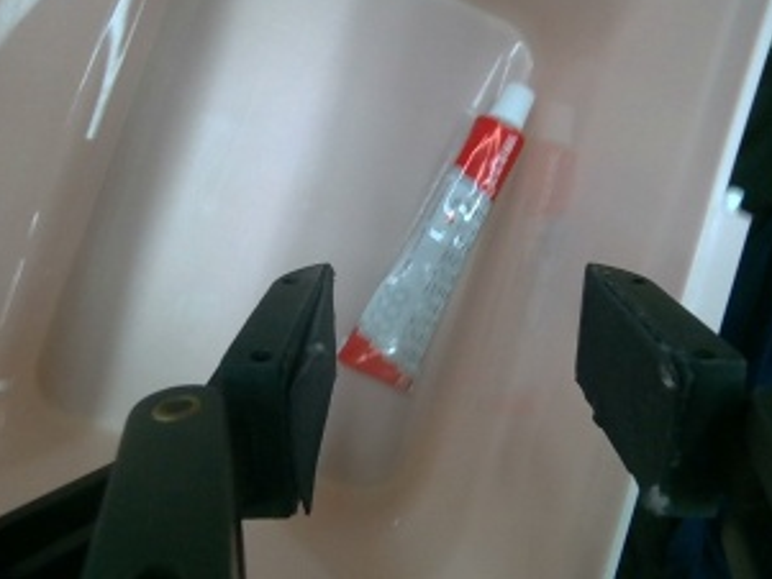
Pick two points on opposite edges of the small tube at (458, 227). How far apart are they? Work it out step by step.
True size ~ 12.7 cm
Opposite edges: (371, 376), (533, 99)
Size in the image = sqrt((533 - 371)**2 + (376 - 99)**2) = 321 px
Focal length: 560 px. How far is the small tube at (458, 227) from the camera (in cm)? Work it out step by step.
Depth = focal length * true size / size in the image = 560 * 12.7 / 321 = 22.2 cm
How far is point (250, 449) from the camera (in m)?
0.074
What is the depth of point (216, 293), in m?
0.209
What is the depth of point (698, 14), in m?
0.136
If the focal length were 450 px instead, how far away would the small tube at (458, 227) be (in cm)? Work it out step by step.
Depth = focal length * true size / size in the image = 450 * 12.7 / 321 = 17.8 cm
